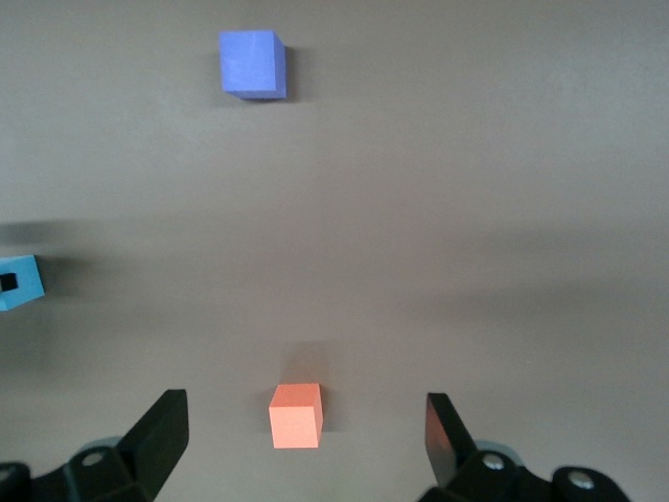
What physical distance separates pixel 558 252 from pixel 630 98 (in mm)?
194

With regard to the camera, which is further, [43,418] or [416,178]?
[43,418]

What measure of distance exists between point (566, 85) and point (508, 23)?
0.321 feet

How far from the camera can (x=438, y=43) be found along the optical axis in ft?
1.53

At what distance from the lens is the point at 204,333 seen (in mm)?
568

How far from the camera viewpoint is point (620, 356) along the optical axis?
21.07 inches

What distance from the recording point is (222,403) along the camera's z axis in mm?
591

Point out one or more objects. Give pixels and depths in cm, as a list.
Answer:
- orange block (297, 416): 52.8 cm
- purple block (253, 65): 42.8 cm

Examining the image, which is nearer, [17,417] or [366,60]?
[366,60]

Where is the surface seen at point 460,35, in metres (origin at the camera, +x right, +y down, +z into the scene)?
(0.142, -0.251, 0.462)

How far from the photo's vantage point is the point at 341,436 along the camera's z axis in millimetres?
591

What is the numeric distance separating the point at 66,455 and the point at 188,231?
1.391 feet

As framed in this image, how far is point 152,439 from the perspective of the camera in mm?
120

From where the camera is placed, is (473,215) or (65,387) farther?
(65,387)

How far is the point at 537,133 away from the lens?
0.48m

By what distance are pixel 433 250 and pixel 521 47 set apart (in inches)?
10.09

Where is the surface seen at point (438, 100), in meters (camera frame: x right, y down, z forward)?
(0.121, -0.181, 0.480)

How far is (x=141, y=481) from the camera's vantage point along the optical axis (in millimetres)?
117
